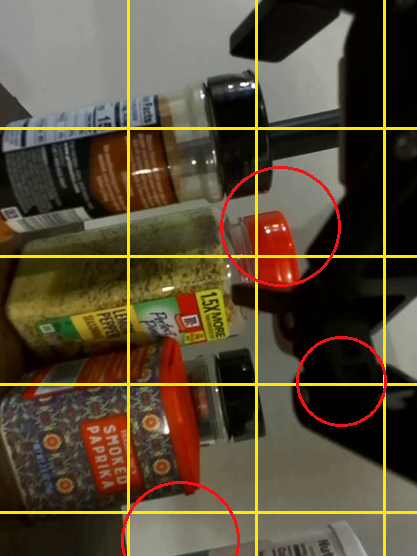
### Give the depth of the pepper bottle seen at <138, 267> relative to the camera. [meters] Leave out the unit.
0.213

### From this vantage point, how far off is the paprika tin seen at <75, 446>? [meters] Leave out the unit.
0.194

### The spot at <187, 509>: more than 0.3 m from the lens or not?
Yes

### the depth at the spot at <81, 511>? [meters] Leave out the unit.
0.203

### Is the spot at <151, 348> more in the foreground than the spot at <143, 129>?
No

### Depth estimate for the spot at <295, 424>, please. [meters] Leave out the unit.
0.447

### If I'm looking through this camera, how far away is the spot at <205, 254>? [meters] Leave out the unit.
0.211

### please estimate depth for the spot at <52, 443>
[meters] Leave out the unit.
0.193

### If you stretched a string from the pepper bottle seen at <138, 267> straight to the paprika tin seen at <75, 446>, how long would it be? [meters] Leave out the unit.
0.085

